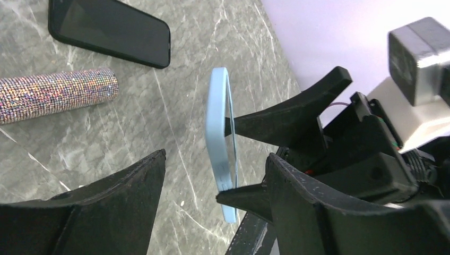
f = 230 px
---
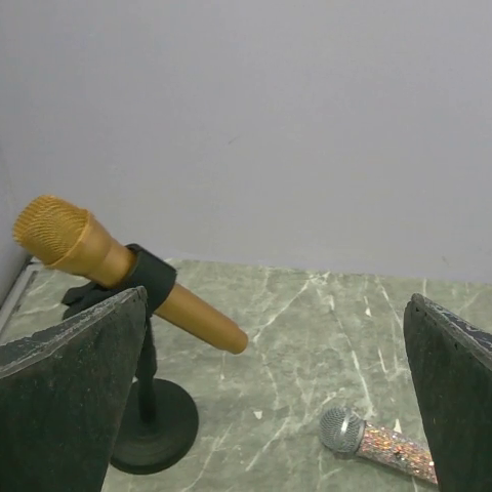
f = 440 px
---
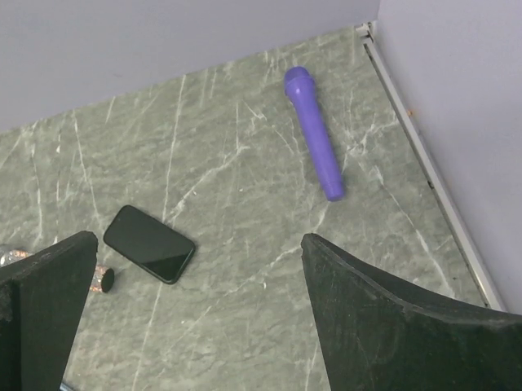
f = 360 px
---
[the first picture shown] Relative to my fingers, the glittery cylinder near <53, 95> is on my left.
